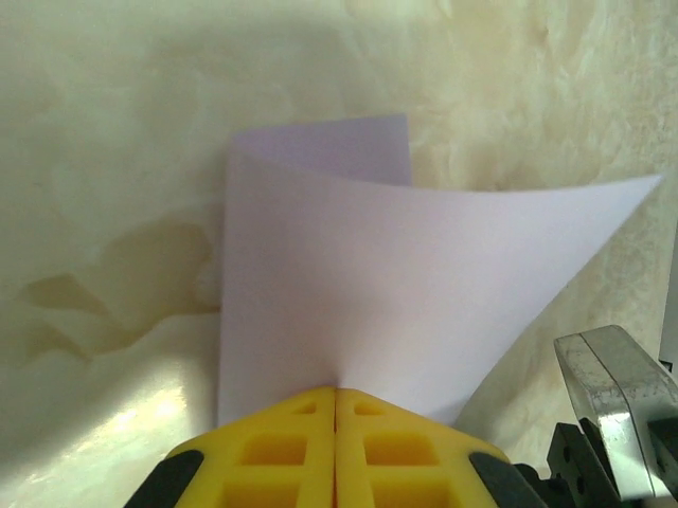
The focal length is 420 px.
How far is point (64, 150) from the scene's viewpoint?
0.08m

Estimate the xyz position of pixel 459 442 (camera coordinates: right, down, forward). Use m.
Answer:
(0.021, 0.030, 0.067)

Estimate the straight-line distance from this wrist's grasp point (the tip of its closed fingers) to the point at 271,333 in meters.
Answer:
0.03

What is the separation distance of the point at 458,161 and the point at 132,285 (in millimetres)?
134

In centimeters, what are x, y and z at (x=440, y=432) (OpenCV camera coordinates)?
(1.8, 3.0, 7.1)

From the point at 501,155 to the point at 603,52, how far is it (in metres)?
0.14

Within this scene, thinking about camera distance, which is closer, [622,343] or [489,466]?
[489,466]

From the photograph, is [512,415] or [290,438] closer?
[290,438]

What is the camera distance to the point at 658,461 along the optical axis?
4.65 inches

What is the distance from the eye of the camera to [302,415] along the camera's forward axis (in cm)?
7.7

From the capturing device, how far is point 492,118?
186mm

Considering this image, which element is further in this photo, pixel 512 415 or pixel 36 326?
pixel 512 415

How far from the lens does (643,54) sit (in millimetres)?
313

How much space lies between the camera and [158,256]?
0.10 m

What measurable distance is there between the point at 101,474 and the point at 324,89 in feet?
0.38

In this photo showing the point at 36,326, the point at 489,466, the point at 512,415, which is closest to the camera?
the point at 489,466

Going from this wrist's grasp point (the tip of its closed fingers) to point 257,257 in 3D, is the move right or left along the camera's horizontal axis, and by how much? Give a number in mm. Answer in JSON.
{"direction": "left", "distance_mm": 20}

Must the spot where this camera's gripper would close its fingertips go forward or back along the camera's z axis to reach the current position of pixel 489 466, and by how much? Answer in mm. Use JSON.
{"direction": "back", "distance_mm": 33}

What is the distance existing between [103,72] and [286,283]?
62 millimetres

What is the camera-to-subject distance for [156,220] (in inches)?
3.82

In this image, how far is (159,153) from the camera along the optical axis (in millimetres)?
96

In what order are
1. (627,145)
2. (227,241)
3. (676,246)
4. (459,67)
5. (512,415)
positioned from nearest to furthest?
(227,241), (459,67), (512,415), (627,145), (676,246)

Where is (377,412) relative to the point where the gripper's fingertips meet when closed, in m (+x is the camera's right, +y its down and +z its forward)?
(0.008, -0.005, -0.015)

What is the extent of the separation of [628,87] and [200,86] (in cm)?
33.1

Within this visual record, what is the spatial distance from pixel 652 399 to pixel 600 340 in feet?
0.10

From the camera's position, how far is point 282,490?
5.9 centimetres

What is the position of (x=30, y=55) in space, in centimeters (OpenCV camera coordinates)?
(-5.7, -3.8, 7.8)
